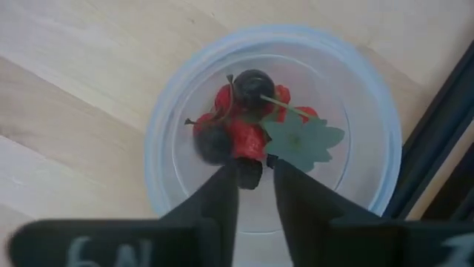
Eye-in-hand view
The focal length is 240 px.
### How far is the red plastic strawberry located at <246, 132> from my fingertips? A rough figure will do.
0.03 meters.

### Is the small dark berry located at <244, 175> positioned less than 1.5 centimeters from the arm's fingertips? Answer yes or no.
No.

